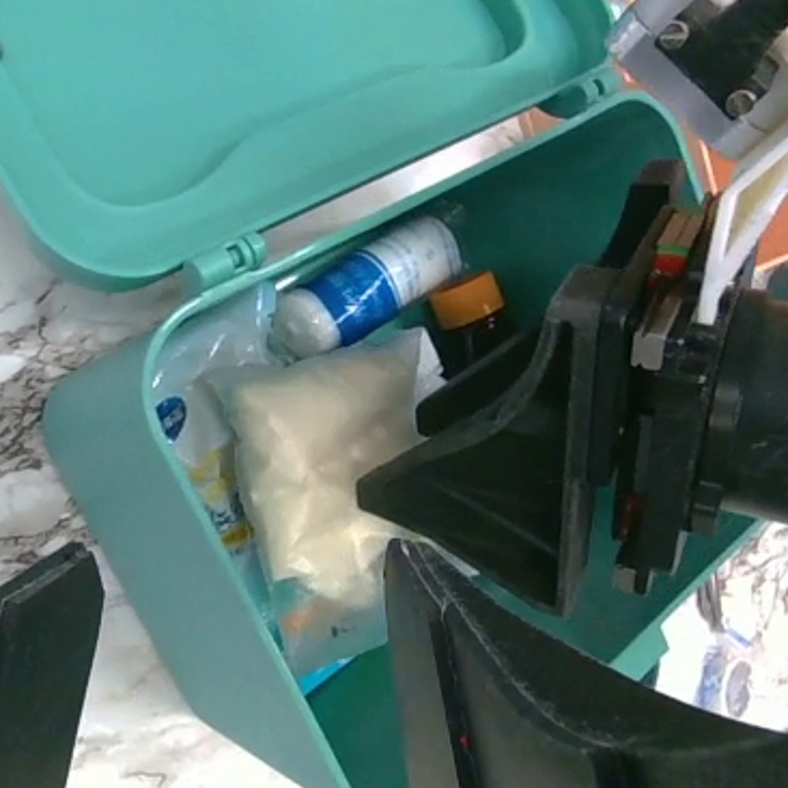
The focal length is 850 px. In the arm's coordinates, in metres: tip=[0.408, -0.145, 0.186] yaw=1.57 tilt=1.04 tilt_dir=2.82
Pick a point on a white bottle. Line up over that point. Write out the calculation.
White bottle: at (324, 315)
Where the gripper would land: (28, 545)
Error right in the image ≈ 0.099 m
Error up in the image ≈ 0.086 m
Image right, in the arm's axes = (cos(yaw), sin(yaw)) = (cos(1.57), sin(1.57)) = (0.001, 1.000)
Image up, in the arm's axes = (-sin(yaw), cos(yaw)) = (-1.000, 0.001)
Move = error right × image right + error up × image up = 0.099 × (0.001, 1.000) + 0.086 × (-1.000, 0.001) = (-0.086, 0.099) m
Goal = tip + move = (0.408, -0.145) + (-0.086, 0.099) = (0.322, -0.046) m
Length of the move = √((-0.086)² + 0.099²) = 0.131 m
Lined up already (within 0.02 m)? 0.131 ≥ 0.02, so no
